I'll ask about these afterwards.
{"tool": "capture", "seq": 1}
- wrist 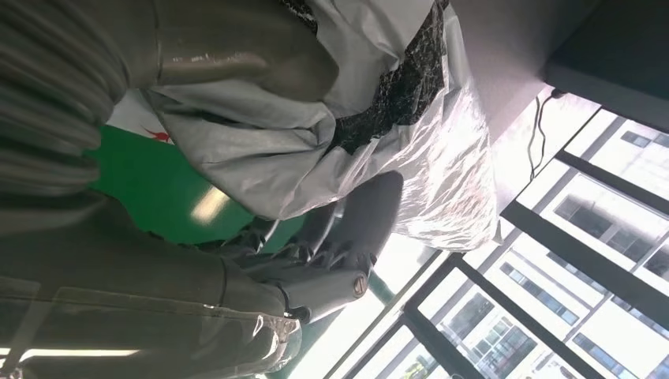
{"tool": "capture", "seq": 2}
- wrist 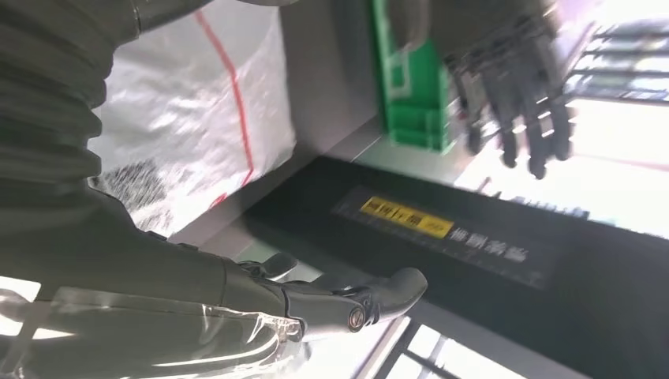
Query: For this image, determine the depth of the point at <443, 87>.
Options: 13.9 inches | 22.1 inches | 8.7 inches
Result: 22.1 inches
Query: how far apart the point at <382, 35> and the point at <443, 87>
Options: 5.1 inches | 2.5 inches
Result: 5.1 inches
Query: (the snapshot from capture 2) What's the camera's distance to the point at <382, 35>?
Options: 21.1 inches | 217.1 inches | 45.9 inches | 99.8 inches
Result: 21.1 inches
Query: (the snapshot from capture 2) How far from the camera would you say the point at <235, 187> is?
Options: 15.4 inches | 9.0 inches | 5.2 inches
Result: 15.4 inches
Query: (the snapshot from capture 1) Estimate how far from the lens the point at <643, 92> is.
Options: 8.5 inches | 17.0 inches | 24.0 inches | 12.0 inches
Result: 12.0 inches
